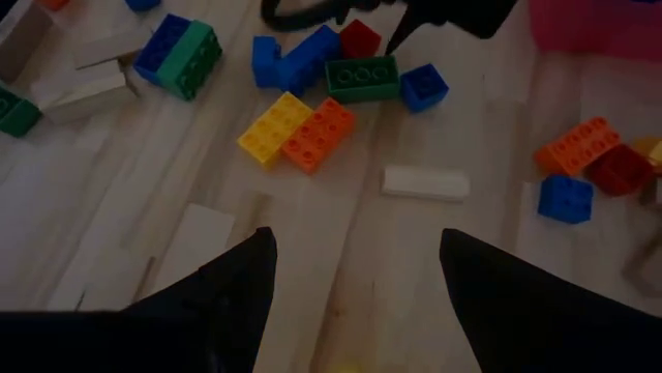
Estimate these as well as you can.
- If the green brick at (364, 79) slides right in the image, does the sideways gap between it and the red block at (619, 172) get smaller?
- Yes
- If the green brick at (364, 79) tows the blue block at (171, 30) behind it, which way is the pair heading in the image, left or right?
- Right
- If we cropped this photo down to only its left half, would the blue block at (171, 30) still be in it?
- Yes
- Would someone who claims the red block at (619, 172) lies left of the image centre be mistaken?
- Yes
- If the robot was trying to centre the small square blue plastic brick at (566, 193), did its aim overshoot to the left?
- Yes
